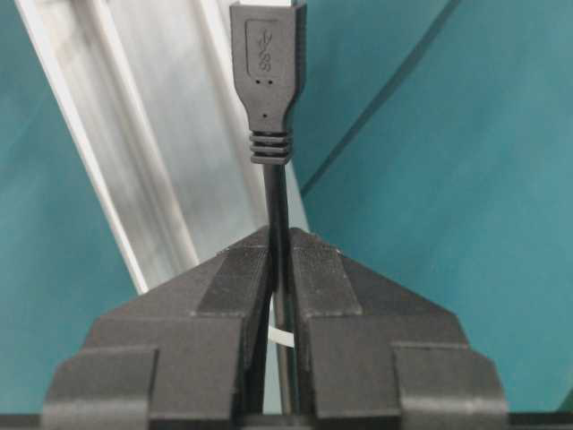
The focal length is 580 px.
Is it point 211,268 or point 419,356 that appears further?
point 211,268

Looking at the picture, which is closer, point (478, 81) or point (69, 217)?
point (69, 217)

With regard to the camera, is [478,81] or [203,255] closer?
[203,255]

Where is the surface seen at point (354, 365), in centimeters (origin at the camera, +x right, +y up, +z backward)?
(0.9, -1.8, -7.5)

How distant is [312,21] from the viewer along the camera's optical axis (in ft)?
0.684

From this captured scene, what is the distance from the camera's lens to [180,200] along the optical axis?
0.181m

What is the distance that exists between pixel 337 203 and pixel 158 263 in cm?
8.3

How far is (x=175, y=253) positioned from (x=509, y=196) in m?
0.167

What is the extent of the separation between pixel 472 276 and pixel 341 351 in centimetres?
21.7

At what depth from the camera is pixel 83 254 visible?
0.196 m

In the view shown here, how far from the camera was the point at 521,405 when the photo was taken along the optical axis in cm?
32.1

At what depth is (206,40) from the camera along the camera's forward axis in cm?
16.9

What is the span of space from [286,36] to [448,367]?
0.078 m

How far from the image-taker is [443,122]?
245 millimetres

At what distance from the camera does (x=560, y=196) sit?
28.7cm

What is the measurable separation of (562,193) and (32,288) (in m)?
0.243

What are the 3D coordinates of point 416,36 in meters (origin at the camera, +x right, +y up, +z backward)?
(0.052, 0.073, -0.228)

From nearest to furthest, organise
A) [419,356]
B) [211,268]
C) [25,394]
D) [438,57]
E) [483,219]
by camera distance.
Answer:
[419,356] → [211,268] → [25,394] → [438,57] → [483,219]

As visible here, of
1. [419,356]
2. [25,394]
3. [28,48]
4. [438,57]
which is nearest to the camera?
[419,356]

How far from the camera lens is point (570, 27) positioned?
0.853ft

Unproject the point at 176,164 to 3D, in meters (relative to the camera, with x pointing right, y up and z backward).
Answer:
(-0.032, 0.018, -0.176)

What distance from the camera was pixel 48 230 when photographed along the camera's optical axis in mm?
189

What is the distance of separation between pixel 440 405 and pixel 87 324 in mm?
160
